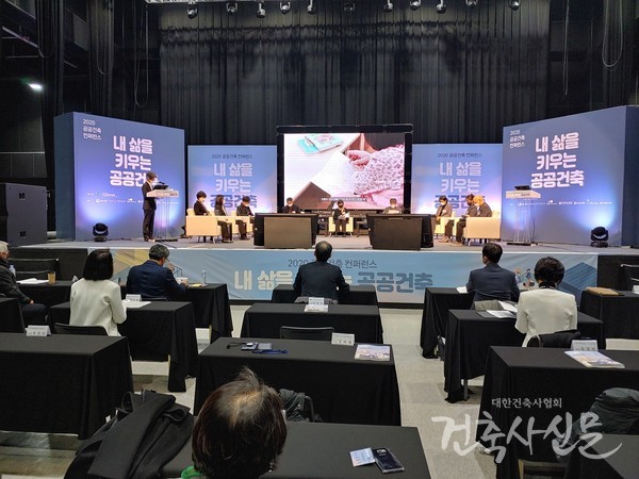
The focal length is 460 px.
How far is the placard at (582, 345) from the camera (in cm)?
313.1
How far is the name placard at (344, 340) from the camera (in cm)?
326.2
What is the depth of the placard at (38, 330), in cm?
335.4
